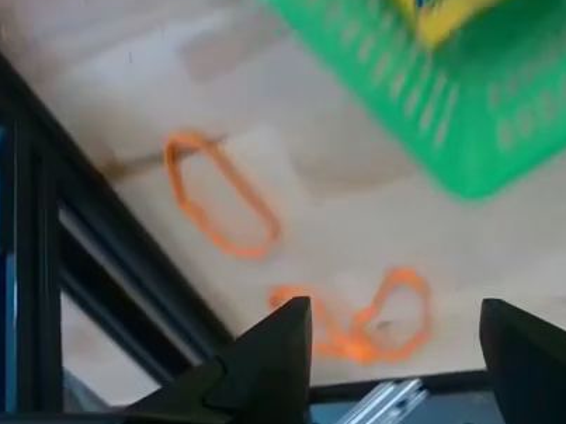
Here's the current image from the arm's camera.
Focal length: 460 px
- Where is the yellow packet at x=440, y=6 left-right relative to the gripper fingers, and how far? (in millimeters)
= right: 17
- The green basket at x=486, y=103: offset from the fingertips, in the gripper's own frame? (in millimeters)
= right: 35; up: 47; forward: 61
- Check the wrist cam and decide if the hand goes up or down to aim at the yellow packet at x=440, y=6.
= up
